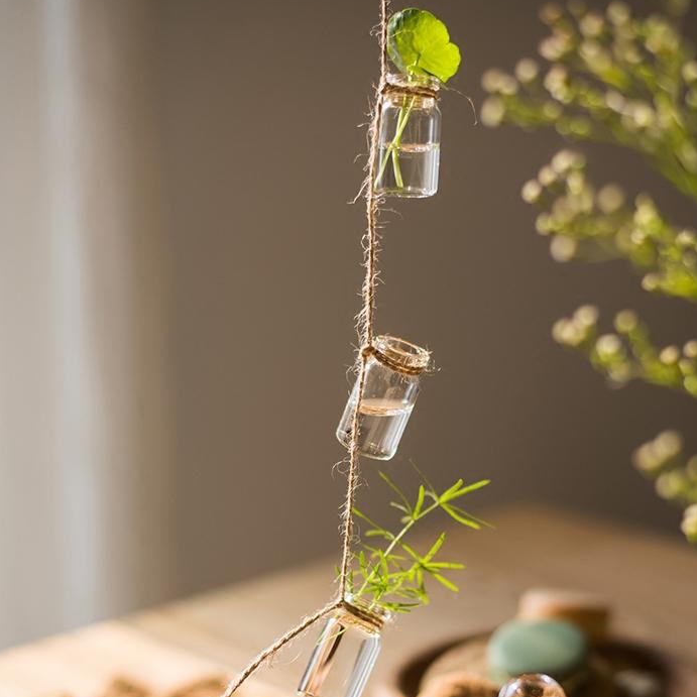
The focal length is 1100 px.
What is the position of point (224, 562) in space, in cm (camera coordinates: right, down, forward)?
(-24, 42, 216)

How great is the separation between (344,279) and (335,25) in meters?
0.48

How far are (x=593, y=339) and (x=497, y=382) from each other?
4.97ft

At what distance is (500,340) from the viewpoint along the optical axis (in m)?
2.24

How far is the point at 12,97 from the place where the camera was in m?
1.74

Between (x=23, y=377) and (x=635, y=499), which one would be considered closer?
(x=23, y=377)

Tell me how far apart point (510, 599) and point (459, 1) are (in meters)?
1.36

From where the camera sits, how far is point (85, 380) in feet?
6.23

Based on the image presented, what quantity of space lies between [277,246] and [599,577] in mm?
1062

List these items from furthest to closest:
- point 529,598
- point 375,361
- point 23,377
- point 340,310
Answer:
point 340,310
point 23,377
point 529,598
point 375,361

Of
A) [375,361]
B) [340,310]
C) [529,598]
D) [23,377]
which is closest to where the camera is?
[375,361]

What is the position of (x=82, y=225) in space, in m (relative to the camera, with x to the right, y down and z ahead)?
(-0.45, -0.21, 1.86)

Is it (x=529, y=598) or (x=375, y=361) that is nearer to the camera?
(x=375, y=361)

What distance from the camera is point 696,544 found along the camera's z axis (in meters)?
1.58

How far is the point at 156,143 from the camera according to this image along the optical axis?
1.96 meters

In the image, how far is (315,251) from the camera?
2.12 meters

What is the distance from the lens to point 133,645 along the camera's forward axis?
973 mm

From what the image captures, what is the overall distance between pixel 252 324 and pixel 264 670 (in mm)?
1241

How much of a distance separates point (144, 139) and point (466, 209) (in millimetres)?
642

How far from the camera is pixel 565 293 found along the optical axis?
7.28 ft

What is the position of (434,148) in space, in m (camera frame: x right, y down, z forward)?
(0.04, -0.09, 0.49)

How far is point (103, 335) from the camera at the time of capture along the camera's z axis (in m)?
1.91
